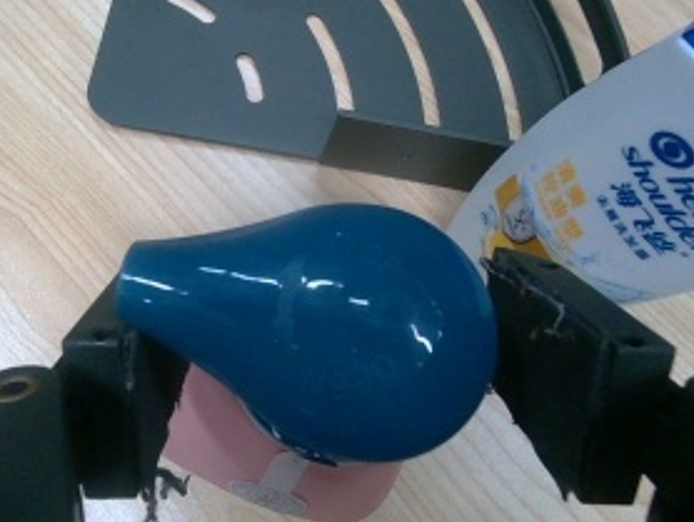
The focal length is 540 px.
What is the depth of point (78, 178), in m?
0.220
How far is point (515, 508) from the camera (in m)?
0.206
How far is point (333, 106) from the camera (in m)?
0.242
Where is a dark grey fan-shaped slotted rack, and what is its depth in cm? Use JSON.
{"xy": [208, 18], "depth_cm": 24.7}
